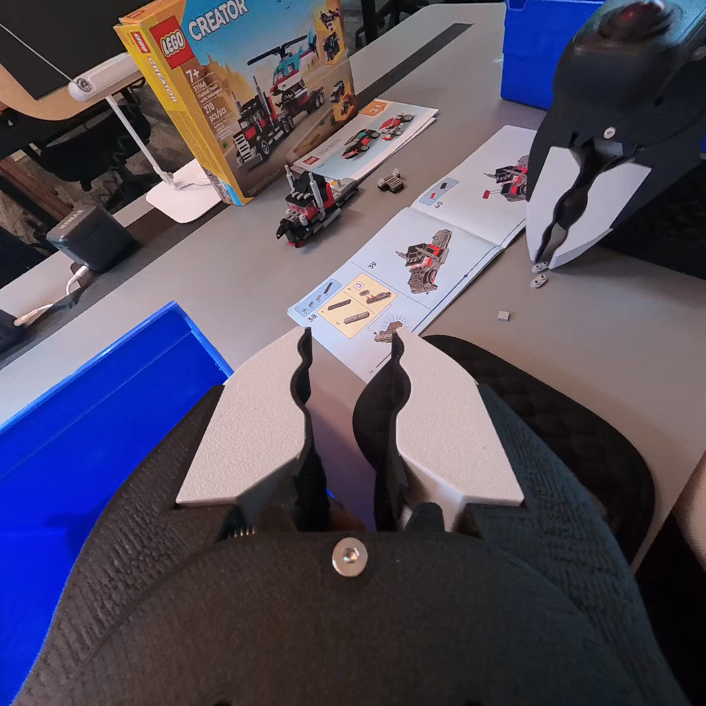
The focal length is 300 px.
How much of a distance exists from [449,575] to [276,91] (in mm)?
523

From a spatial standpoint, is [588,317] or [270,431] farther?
[588,317]

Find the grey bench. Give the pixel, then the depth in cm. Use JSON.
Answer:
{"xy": [229, 275], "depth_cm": 37.0}

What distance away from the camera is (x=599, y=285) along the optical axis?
259 millimetres

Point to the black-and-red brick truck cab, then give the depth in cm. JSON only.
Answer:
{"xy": [309, 208], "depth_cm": 34.3}

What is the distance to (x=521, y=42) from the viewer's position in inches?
14.35

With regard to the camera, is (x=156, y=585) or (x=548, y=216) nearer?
(x=156, y=585)

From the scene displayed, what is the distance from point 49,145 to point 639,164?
2389 millimetres

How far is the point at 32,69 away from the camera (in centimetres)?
30.9

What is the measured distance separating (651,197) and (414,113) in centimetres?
38.8

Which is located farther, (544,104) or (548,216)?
(544,104)

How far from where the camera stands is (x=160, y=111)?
2770 mm

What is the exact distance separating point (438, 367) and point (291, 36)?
0.492 m

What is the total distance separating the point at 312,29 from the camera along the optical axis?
382 millimetres

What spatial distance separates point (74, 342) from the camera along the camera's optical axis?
14.50 inches

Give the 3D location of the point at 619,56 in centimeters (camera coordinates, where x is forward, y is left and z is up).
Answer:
(11.8, -10.7, 11.8)

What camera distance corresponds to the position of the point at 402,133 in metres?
0.441

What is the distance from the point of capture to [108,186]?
6.346 ft

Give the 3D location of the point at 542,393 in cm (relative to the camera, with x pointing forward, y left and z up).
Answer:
(20.7, -13.2, -2.8)
